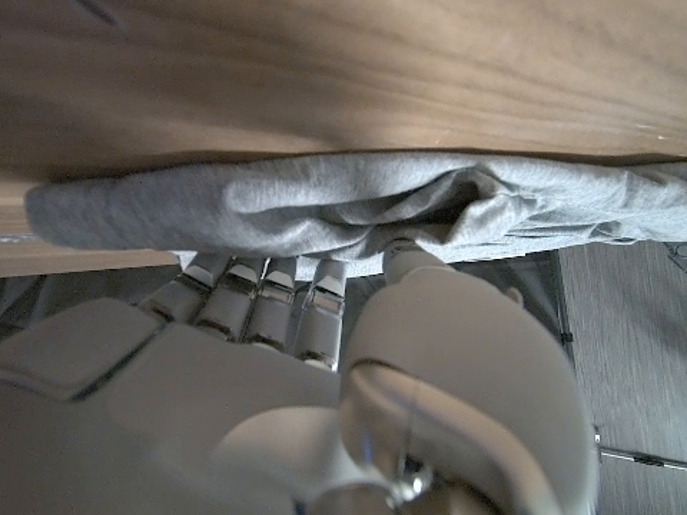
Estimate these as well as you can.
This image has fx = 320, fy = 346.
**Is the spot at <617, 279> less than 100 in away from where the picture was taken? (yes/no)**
Yes

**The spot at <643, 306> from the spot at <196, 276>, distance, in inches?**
80 in

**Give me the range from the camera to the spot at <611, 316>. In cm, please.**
167 cm

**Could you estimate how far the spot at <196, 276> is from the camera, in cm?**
10 cm

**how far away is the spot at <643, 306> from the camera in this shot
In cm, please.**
162 cm

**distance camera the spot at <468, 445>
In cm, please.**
5 cm

